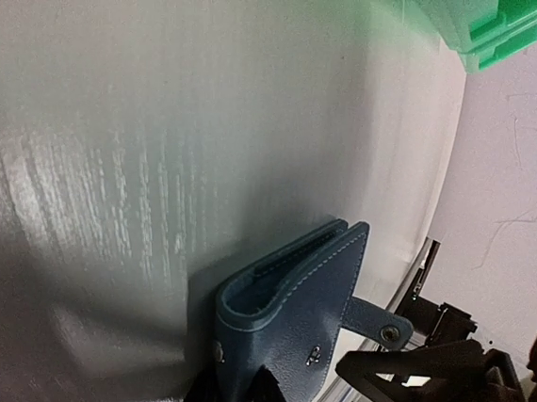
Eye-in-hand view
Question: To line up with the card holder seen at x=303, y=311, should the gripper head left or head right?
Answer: Right.

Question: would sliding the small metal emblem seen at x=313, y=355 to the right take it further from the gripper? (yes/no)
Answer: Yes.

